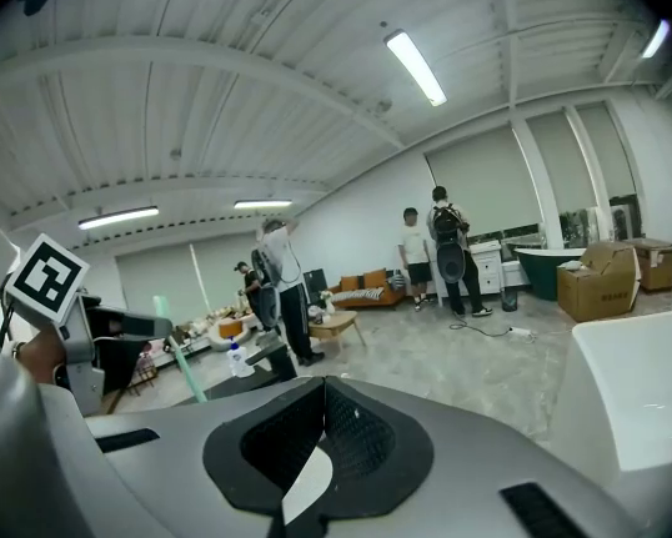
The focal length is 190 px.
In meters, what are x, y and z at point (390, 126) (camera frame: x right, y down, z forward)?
(0.856, -2.229, 2.567)

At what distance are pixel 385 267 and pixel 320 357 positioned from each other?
2.341m

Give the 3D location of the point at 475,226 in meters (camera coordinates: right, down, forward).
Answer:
(2.293, -0.738, 2.738)

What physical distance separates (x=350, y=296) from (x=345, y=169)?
2622mm

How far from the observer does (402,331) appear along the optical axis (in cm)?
228.6

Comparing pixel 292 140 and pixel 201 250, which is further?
pixel 201 250

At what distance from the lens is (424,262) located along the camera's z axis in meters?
2.989

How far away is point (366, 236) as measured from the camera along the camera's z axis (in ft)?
13.060

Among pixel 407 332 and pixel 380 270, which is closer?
pixel 407 332

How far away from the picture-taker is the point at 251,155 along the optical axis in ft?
7.773

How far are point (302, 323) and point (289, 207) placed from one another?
3.714 meters

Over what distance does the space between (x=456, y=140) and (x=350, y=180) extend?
2190mm

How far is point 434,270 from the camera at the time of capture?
2775 millimetres

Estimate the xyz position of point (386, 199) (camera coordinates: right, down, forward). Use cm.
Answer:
(98.8, -137.3, 357.2)

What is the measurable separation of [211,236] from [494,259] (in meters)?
5.593

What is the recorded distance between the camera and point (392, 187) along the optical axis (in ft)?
11.347

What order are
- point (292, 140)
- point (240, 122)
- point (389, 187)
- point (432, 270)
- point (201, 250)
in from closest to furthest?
point (240, 122)
point (292, 140)
point (432, 270)
point (389, 187)
point (201, 250)

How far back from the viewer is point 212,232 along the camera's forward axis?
13.211 ft

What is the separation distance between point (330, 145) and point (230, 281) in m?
3.753

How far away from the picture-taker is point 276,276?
6.405ft

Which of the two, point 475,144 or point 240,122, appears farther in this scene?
point 475,144

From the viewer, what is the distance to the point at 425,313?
2.608 meters

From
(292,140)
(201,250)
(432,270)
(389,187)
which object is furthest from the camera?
(201,250)
